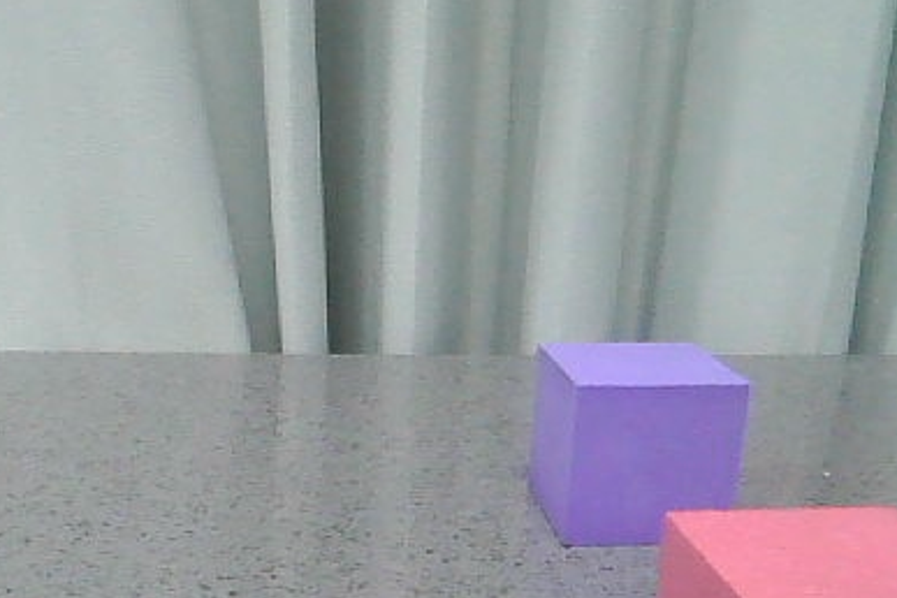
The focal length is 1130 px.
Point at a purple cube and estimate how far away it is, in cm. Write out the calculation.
Location: (638, 423)
Opposite edges: (534, 443), (742, 443)
Size in the image = 742 - 534 = 208 px
Physical size ≈ 7.8 cm
Distance from the camera = focal length · physical size / size in the image = 1130 · 7.8 / 208 = 42.4 cm
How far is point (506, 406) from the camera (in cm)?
56.2
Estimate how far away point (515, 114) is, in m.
0.649
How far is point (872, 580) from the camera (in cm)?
24.6
